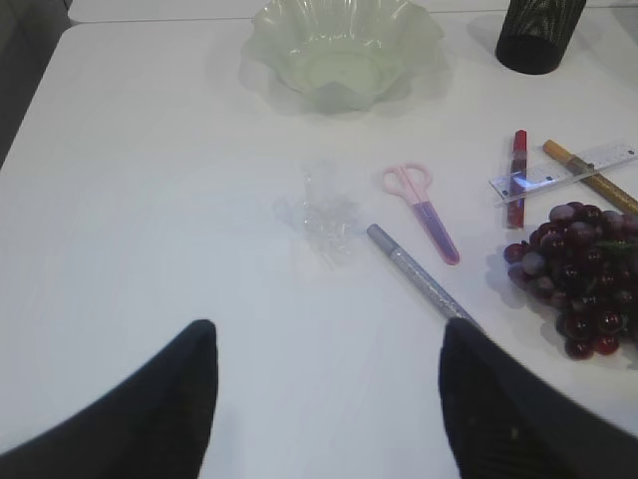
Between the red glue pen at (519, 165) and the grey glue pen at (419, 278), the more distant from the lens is the red glue pen.
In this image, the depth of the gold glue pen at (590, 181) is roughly 47.7 cm.
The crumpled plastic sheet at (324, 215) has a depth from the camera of 45.7 cm.
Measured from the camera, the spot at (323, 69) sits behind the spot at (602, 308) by 24.6 cm.
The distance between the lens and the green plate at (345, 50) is 62.0 cm.
